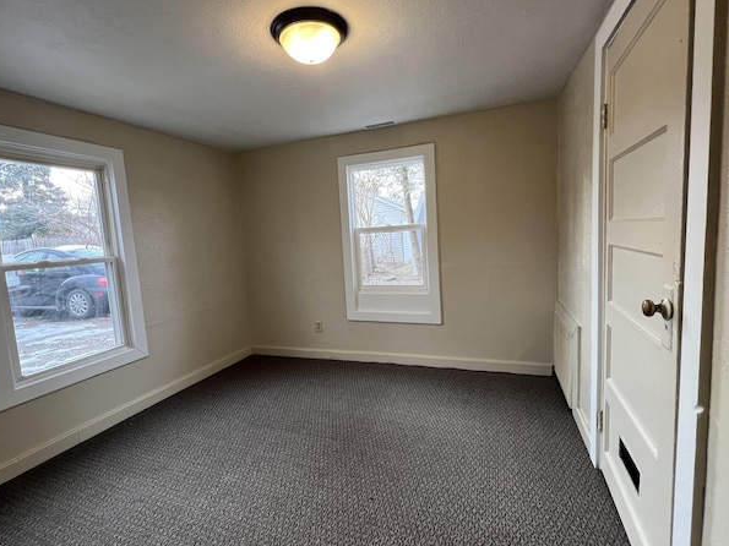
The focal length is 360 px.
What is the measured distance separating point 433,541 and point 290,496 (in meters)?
0.73

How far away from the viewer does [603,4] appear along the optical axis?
5.30 ft

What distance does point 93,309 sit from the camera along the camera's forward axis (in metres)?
2.64

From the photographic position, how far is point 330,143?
11.6 ft

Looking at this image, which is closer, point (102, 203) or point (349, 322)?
point (102, 203)

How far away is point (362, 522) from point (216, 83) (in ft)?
8.32

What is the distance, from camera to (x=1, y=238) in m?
2.10

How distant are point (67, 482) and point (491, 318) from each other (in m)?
3.16

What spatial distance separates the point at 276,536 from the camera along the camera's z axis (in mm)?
1579

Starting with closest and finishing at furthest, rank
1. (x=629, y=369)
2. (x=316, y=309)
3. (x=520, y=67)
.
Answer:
(x=629, y=369) → (x=520, y=67) → (x=316, y=309)

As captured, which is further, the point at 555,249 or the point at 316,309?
the point at 316,309

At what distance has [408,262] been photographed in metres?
3.50

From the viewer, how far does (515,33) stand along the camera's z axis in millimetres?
1835

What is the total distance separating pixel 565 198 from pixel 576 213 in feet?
1.40

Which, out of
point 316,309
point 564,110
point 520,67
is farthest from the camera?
point 316,309

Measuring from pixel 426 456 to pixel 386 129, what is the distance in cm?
269

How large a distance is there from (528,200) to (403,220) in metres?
1.09

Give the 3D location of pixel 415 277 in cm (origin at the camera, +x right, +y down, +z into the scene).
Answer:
(50, 4, 349)

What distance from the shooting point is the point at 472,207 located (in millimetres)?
3164

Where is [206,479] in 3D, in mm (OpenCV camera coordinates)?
(-878, 1145, 1983)

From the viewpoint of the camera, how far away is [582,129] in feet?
6.88

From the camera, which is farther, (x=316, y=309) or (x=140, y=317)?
(x=316, y=309)

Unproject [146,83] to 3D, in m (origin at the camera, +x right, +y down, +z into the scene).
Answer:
(-1.31, -1.14, 2.14)
